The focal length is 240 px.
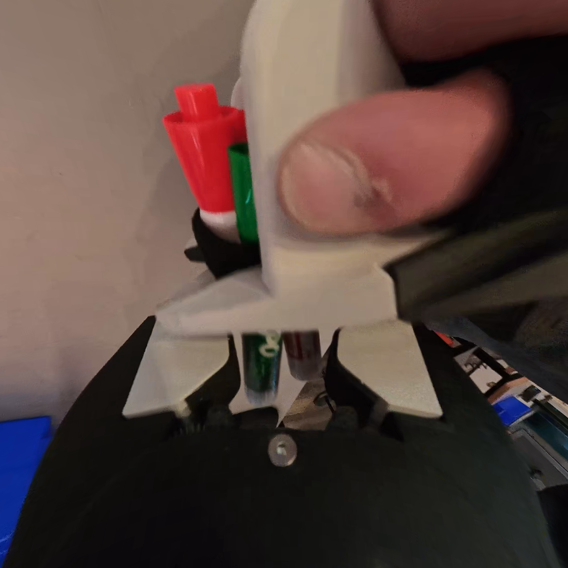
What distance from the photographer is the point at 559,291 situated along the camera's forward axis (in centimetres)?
4.6

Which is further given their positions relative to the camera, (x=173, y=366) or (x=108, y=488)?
(x=173, y=366)

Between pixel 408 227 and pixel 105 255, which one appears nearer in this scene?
pixel 408 227

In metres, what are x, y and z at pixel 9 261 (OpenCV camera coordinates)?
(-0.192, -0.015, 0.167)

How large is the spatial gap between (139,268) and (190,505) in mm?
200

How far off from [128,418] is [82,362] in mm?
241

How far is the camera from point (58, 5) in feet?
0.38

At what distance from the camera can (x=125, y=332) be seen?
9.24 inches

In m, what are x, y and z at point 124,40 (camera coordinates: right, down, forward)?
(-0.087, -0.132, 0.129)

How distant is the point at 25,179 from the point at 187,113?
168mm

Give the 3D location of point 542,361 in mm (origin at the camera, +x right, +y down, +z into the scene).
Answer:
(158, 48, 146)

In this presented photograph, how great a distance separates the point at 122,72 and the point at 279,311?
17.7 cm

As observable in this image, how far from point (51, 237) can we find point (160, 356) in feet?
0.54

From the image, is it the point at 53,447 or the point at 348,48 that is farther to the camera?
the point at 53,447

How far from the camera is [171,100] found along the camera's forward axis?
0.493 feet

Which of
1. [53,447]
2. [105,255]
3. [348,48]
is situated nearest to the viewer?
[348,48]

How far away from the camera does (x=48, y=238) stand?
0.17 metres

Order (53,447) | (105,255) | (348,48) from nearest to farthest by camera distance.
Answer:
1. (348,48)
2. (53,447)
3. (105,255)

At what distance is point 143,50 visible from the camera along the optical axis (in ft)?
0.44

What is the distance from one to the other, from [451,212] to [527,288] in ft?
0.07

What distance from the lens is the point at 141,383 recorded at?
6.9 cm

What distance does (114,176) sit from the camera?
0.16 meters

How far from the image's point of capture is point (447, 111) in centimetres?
3.6
